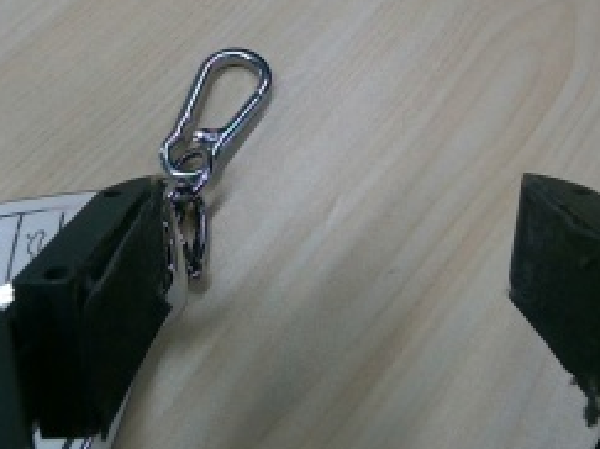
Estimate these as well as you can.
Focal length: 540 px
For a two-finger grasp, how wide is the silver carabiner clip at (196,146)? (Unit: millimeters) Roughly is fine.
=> 18
